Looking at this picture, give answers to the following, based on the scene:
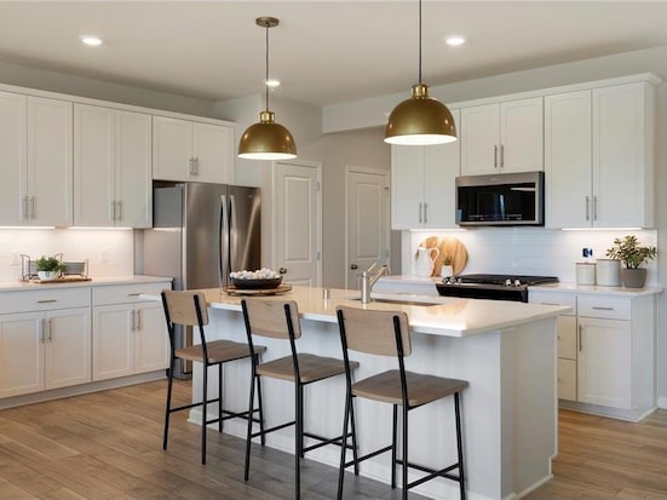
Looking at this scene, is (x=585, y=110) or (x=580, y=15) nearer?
(x=580, y=15)

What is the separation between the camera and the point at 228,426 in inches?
163

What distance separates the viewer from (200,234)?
225 inches

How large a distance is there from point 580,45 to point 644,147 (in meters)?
0.88

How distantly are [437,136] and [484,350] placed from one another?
1049 millimetres

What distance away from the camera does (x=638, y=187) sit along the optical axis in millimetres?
4644

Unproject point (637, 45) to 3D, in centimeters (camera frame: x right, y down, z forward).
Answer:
(225, -152, 476)

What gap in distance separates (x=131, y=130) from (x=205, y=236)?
116cm

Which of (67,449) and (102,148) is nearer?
(67,449)

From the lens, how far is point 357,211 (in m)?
7.66

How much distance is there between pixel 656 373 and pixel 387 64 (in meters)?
3.18

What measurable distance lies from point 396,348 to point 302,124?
451cm

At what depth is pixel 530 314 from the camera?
3124 millimetres

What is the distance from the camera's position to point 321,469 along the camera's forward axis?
3.50 metres

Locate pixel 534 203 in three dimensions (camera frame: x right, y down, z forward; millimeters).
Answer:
(1595, -365, 5093)

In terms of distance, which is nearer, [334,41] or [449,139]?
[449,139]

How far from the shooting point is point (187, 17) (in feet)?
13.6

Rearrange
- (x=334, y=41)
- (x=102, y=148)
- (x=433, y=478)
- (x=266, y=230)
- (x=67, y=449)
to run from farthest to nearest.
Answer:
1. (x=266, y=230)
2. (x=102, y=148)
3. (x=334, y=41)
4. (x=67, y=449)
5. (x=433, y=478)

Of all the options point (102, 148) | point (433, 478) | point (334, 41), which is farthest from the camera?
point (102, 148)

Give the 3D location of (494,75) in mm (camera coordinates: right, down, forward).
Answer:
(1423, -1541, 5670)

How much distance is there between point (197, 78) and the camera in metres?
5.75

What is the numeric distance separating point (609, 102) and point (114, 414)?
168 inches

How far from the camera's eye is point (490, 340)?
2933 mm
